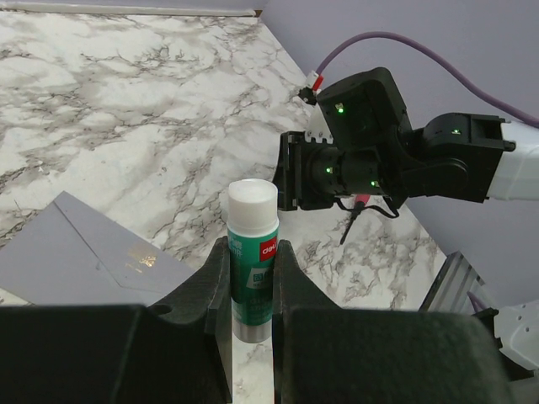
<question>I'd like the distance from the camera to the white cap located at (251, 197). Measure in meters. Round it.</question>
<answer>Estimated at 0.11 m.</answer>
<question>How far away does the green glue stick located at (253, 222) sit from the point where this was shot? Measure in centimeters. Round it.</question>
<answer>Roughly 12 cm.</answer>
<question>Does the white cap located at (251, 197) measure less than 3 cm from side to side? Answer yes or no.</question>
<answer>yes</answer>
